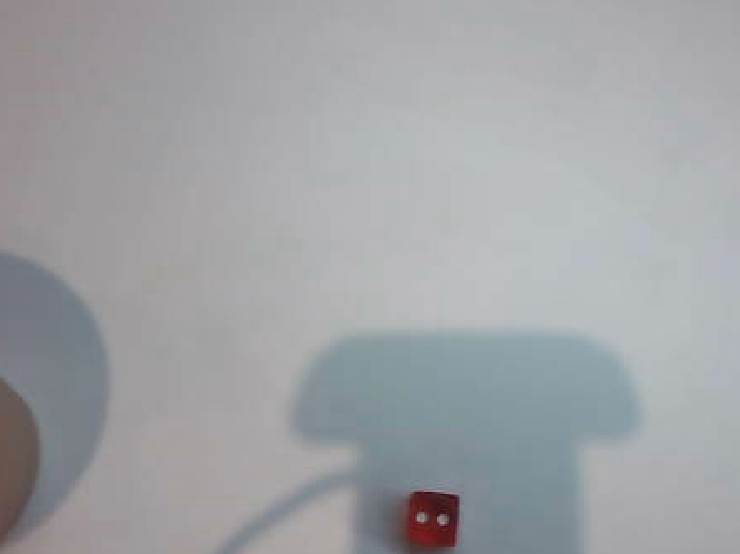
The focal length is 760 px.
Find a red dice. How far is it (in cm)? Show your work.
Pixel: (432, 509)
Edge pixels: (431, 491), (431, 546)
Size in the image = 546 − 491 = 55 px
Physical size ≈ 1.3 cm
Depth = focal length × physical size ÷ size in the image = 760 × 1.3 ÷ 55 = 18.0 cm
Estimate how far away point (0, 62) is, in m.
0.224
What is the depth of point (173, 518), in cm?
18.7
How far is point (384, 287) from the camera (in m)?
0.209
